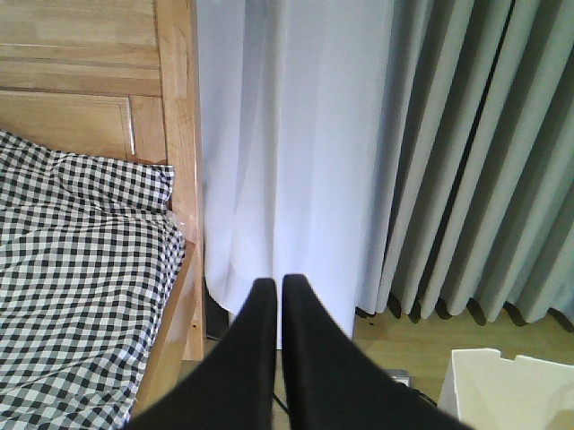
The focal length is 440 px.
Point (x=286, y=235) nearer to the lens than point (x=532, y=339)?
Yes.
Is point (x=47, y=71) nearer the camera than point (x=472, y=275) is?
Yes.
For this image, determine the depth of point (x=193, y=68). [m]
About 0.869 meters.
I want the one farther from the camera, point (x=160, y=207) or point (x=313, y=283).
Point (x=313, y=283).
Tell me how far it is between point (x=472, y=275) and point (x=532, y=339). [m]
About 0.299 meters.
